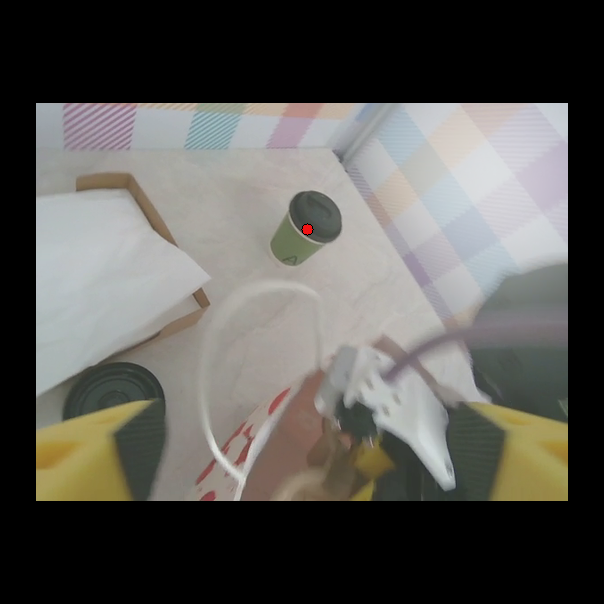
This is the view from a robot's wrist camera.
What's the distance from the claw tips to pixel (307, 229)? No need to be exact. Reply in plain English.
About 419 mm from pixel (307, 229).
